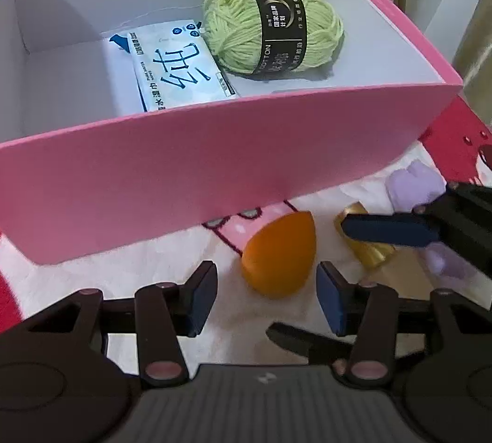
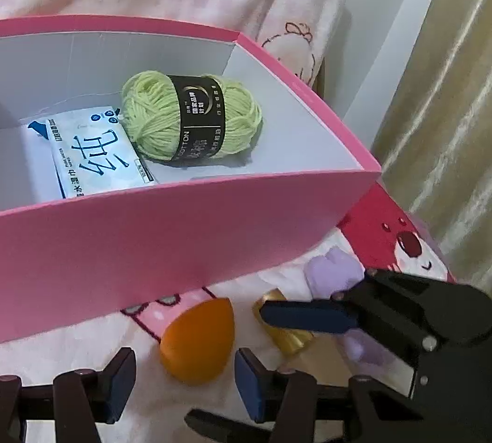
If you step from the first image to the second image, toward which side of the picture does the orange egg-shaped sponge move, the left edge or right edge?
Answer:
Left edge.
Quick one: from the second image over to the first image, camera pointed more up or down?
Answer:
Down.
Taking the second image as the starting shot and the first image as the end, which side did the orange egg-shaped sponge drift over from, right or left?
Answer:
Left.
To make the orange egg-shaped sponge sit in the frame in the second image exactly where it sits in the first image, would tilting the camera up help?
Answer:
No.
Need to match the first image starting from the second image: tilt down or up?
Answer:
Down.
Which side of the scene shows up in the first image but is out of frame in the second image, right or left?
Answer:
Left.
